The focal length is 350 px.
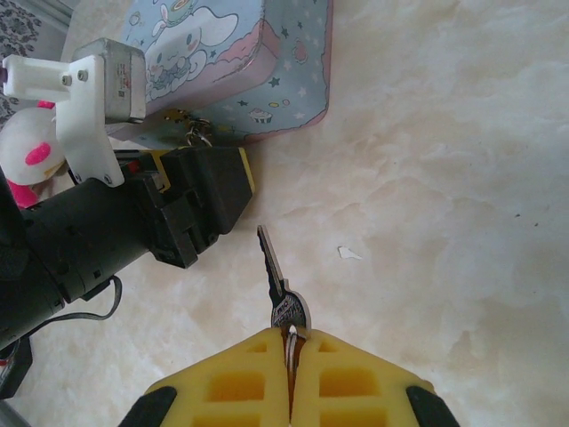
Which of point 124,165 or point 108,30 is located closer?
point 124,165

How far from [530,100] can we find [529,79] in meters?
0.011

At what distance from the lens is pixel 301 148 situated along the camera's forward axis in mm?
247

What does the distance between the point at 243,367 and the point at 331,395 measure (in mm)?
19

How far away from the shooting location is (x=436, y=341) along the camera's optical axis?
16.7 centimetres

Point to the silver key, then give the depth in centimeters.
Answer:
[283,285], 9.8 centimeters

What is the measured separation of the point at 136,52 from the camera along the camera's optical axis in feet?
0.647

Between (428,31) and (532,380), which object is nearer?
(532,380)

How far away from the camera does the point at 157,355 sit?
0.293 metres

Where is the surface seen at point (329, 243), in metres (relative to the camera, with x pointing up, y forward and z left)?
(-0.016, 0.216, -0.027)

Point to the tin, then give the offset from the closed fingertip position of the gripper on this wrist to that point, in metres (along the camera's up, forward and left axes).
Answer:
(258,62), offset (0.115, 0.086, 0.014)

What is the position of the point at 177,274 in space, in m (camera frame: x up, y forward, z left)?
(-0.049, 0.302, 0.093)

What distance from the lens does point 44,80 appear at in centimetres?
18.1

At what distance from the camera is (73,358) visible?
0.382 m

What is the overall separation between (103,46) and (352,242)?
0.565ft

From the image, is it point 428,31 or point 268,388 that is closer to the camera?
point 268,388

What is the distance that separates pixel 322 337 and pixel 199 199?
0.151 meters

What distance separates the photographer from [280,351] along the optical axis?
7.8cm

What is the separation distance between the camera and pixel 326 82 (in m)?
0.232
